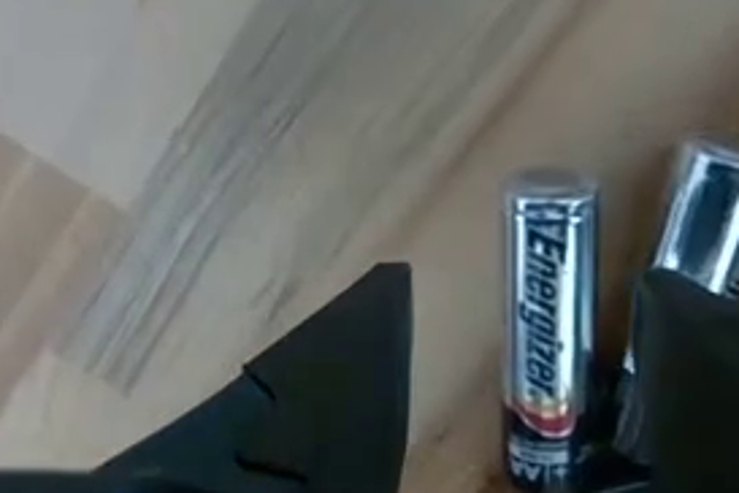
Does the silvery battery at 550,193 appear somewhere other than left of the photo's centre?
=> Yes
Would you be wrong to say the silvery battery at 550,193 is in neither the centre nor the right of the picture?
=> Yes
